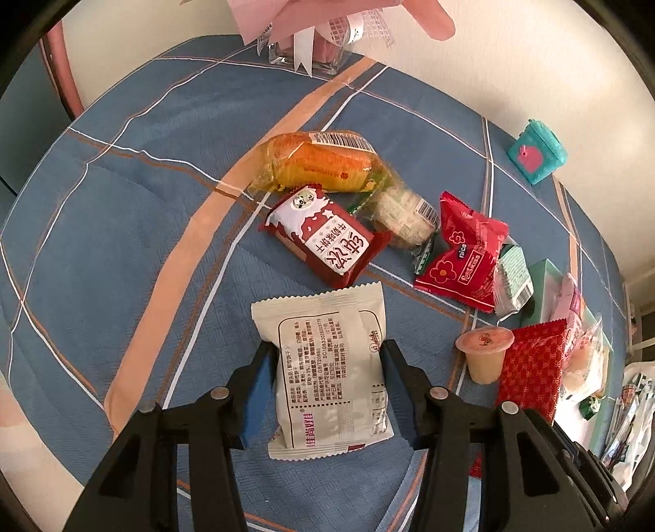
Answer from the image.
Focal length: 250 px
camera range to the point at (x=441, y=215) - 7 in
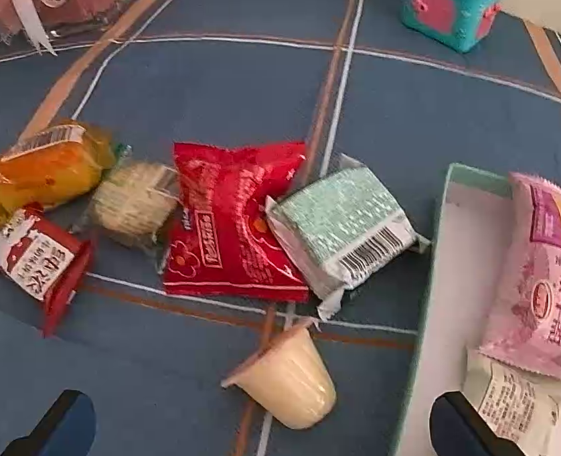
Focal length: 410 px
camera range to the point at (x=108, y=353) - 7 in
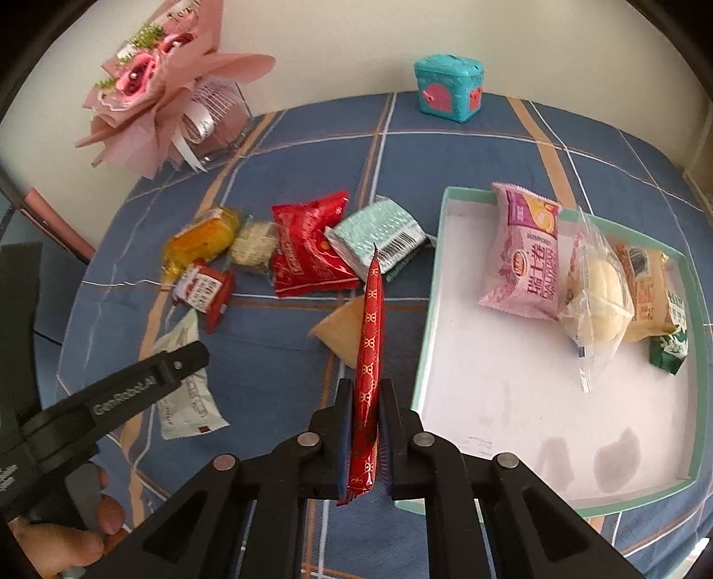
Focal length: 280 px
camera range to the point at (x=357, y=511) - 6 in
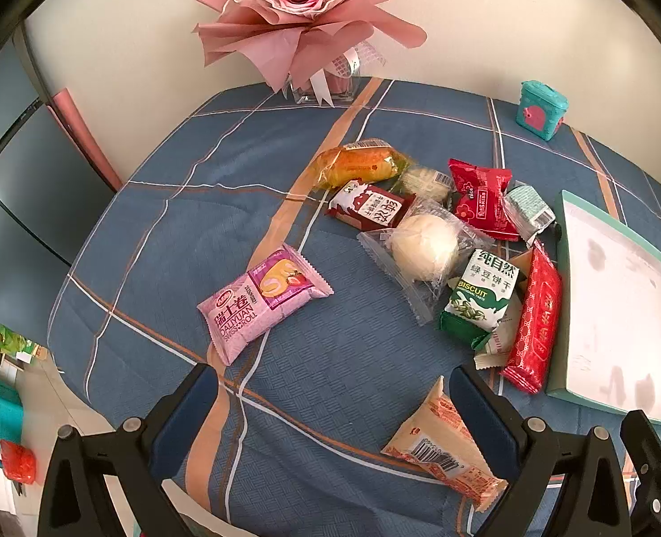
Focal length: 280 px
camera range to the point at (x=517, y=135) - 13 in
